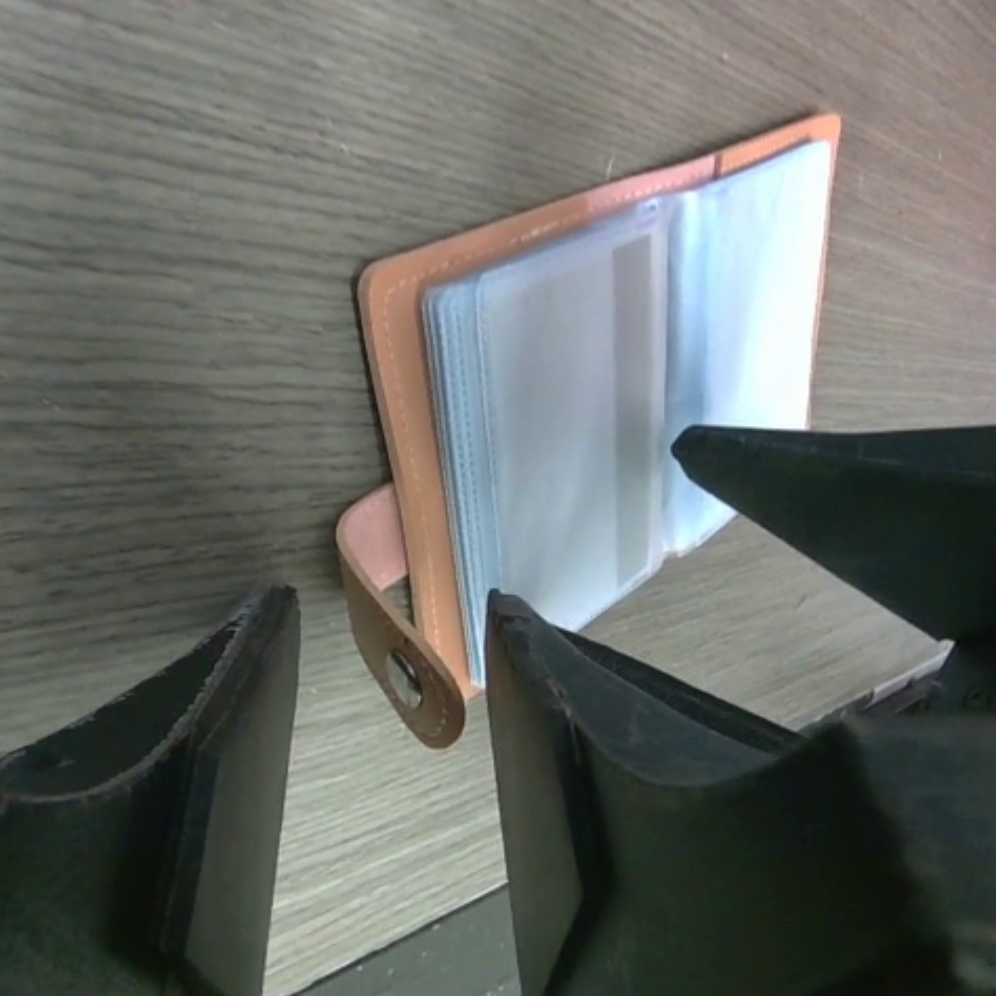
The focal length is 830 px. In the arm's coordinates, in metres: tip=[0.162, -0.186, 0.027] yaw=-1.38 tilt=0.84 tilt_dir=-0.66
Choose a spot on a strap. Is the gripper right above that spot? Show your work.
Strap: pixel (402, 662)
Going straight down, the gripper lands at: (362, 594)
Offset right in the picture ≈ -0.008 m (measured in the arm's xy plane; from this camera angle, the point appears right of the landing spot)
Offset up in the picture ≈ -0.003 m
Picture right, in the arm's axes = (cos(yaw), sin(yaw)) = (cos(-1.38), sin(-1.38)) = (0.190, -0.982)
Picture up, in the arm's axes = (-sin(yaw), cos(yaw)) = (0.982, 0.190)
Move = offset right · picture right + offset up · picture up = -0.008 · (0.190, -0.982) + (-0.003) · (0.982, 0.190) = (-0.004, 0.007) m
Target = tip + move = (0.162, -0.186) + (-0.004, 0.007) = (0.158, -0.179) m
Distance to move = √((-0.004)² + 0.007²) = 0.008 m
Lined up (within 0.02 m)? 0.008 < 0.02, so yes
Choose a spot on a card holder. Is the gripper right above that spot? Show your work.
Card holder: pixel (393, 536)
Going straight down, the gripper lands at: (362, 594)
Offset right in the picture ≈ 0.012 m
Offset up in the picture ≈ 0.007 m
Picture right, in the arm's axes = (cos(yaw), sin(yaw)) = (cos(-1.38), sin(-1.38)) = (0.190, -0.982)
Picture up, in the arm's axes = (-sin(yaw), cos(yaw)) = (0.982, 0.190)
Move = offset right · picture right + offset up · picture up = 0.012 · (0.190, -0.982) + 0.007 · (0.982, 0.190) = (0.009, -0.010) m
Target = tip + move = (0.162, -0.186) + (0.009, -0.010) = (0.171, -0.196) m
Distance to move = √(0.009² + (-0.010)²) = 0.013 m
Lined up (within 0.02 m)? 0.013 < 0.02, so yes
